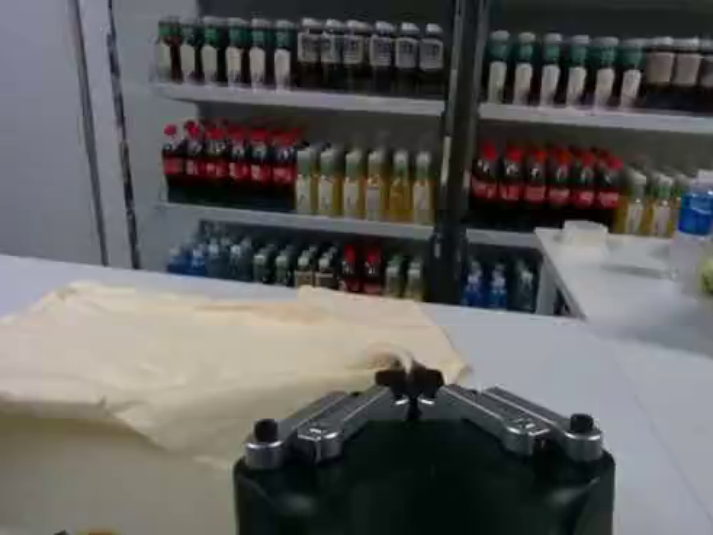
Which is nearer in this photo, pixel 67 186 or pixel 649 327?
pixel 649 327

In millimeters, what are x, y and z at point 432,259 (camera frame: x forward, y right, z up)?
(1386, 221, 23)

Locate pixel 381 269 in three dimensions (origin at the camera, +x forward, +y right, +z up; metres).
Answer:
(1.534, 0.081, -0.007)

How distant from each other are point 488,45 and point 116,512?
4.459 feet

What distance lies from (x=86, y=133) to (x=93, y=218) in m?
0.388

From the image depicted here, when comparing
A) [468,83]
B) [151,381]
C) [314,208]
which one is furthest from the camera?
[314,208]

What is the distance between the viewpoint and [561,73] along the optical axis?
130.1cm

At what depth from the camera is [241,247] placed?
1.599 meters

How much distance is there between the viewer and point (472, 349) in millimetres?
587

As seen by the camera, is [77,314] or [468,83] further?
[468,83]

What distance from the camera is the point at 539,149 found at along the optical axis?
1.469m

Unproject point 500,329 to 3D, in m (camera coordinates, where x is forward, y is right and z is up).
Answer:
(0.644, 0.198, -0.084)

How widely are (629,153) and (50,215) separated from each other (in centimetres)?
250.4

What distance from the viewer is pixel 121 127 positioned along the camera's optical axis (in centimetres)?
143.5

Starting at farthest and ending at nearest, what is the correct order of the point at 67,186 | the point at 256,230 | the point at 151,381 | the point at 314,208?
the point at 67,186 > the point at 256,230 > the point at 314,208 > the point at 151,381

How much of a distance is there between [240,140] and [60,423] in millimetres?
1194

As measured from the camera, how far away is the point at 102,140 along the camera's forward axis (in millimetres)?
2204

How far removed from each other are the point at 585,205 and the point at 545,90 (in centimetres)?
34.4

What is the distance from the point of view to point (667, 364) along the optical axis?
0.564 m

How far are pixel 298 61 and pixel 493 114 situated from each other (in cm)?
58.4

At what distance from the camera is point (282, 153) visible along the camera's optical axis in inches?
58.29

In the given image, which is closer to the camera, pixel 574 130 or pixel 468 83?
pixel 468 83

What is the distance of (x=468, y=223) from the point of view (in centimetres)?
137.7
